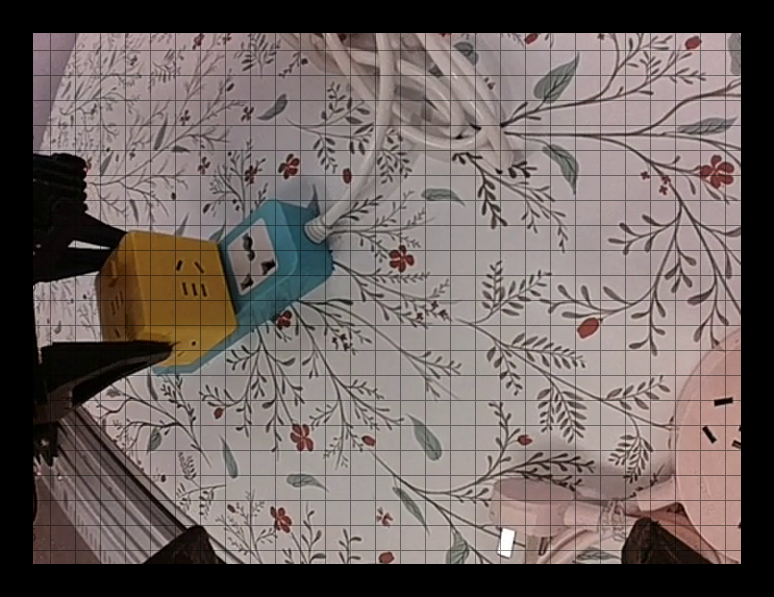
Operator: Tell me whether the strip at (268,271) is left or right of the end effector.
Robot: left
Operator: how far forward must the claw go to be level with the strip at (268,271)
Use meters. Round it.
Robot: 0.17
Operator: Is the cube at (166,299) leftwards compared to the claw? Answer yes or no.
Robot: yes
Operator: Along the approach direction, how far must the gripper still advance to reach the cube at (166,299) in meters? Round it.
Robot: 0.14
